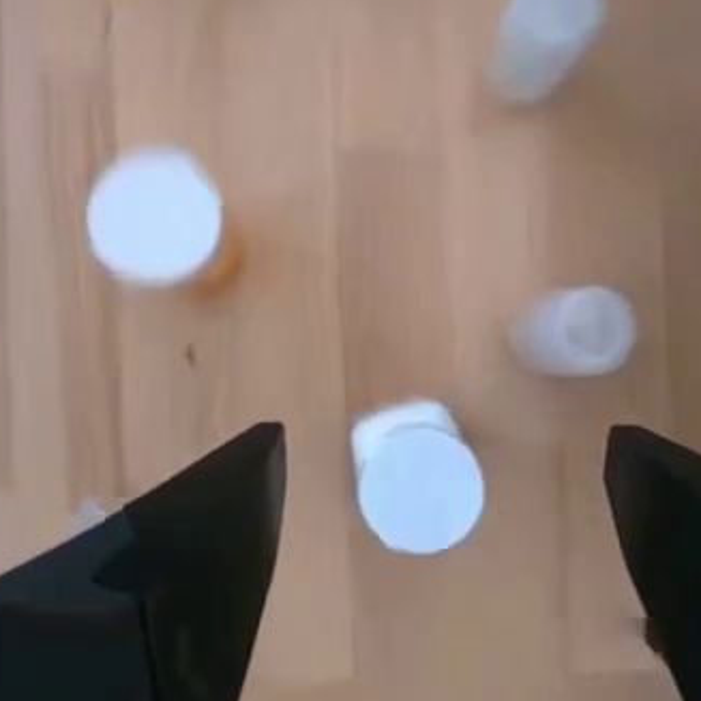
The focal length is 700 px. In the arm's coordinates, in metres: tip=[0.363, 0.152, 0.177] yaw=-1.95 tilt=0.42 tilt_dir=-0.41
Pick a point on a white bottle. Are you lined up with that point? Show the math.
White bottle: pixel (554, 20)
Going straight down, the gripper lands at: (407, 433)
Offset right in the image ≈ 0.053 m
Offset up in the image ≈ 0.143 m
Image right, in the arm's axes = (cos(yaw), sin(yaw)) = (cos(-1.95), sin(-1.95)) = (-0.370, -0.929)
Image up, in the arm's axes = (-sin(yaw), cos(yaw)) = (0.929, -0.370)
Move = offset right × image right + offset up × image up = 0.053 × (-0.370, -0.929) + 0.143 × (0.929, -0.370) = (0.113, -0.102) m
Goal = tip + move = (0.363, 0.152) + (0.113, -0.102) = (0.476, 0.050) m
Distance to move = √(0.113² + (-0.102)²) = 0.152 m
Lined up (within 0.02 m)? 0.152 ≥ 0.02, so no
